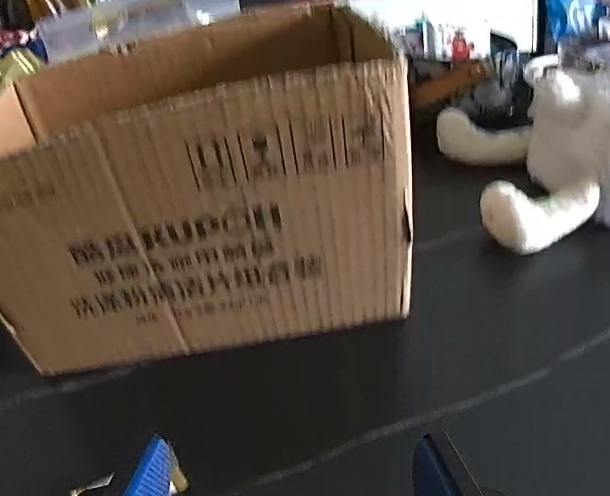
Tell which is farther away: the surface at <145, 2> or the surface at <325, 247>. Use a full sentence.
Answer:
In terms of distance to the camera, between the surface at <145, 2> and the surface at <325, 247> the larger belongs to the surface at <145, 2>.
Tell which is farther away: the surface at <592, 206> or the surface at <6, 414>. Use a full sentence.
Answer:
In terms of distance to the camera, between the surface at <592, 206> and the surface at <6, 414> the larger belongs to the surface at <592, 206>.
Tell which is farther away: the surface at <117, 32> or the surface at <598, 331>. Use a full sentence.
Answer:
In terms of distance to the camera, between the surface at <117, 32> and the surface at <598, 331> the larger belongs to the surface at <117, 32>.
how far away is the surface at <43, 328> from the camera in this shot
Use a full sentence.
Answer:
As far as I can tell, the surface at <43, 328> is 257 millimetres from the camera.
Distance, the surface at <117, 32> to the surface at <598, 331>? Use a full sentence.
Answer:
Measured point to point, the surface at <117, 32> and the surface at <598, 331> are 478 millimetres apart.
